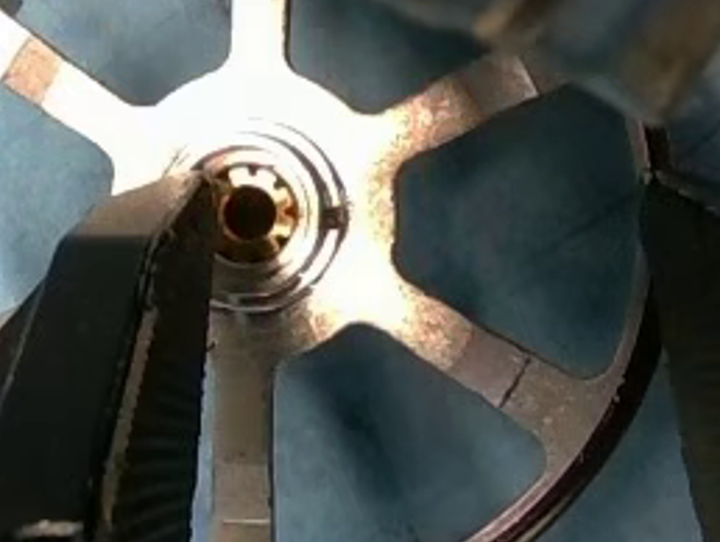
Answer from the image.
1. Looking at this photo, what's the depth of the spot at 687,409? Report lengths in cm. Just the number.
10.5
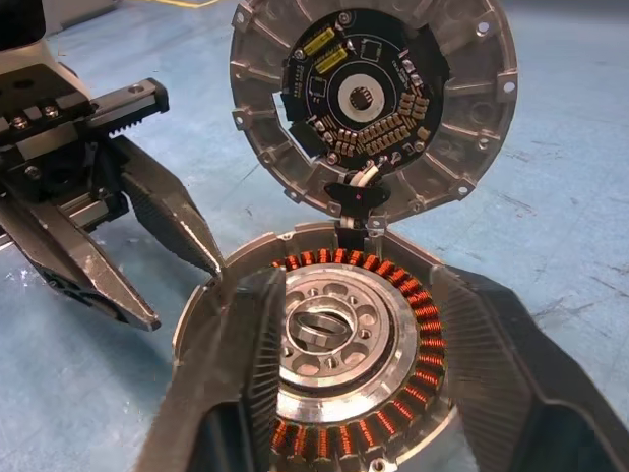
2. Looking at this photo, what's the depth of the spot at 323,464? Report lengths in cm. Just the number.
10.6
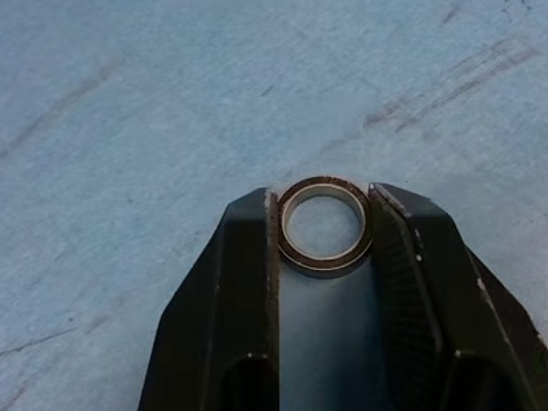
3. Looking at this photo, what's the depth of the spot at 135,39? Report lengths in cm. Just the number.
14.1
